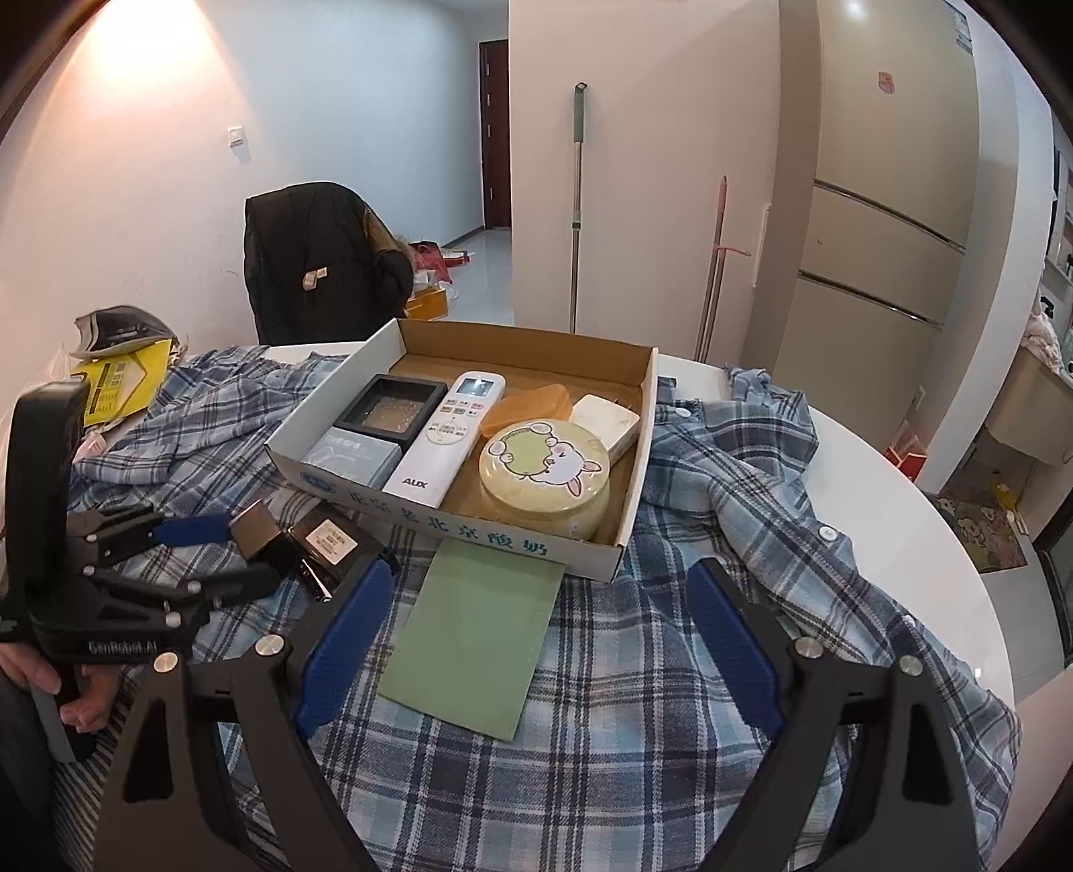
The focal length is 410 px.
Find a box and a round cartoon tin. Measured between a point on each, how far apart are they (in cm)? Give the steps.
Box: pixel (426, 349), depth ≈ 37.5 cm
Round cartoon tin: pixel (545, 473), depth ≈ 20.9 cm
Offset across the image ≈ 15.2 cm
Depth offset = 37.5 − 20.9 = 16.6 cm
Straight-line distance = √(offset across the image² + depth offset²) = √(15.2² + 16.6²) = 22.5 cm
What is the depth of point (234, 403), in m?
0.335
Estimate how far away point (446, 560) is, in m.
0.215
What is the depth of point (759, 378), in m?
0.335
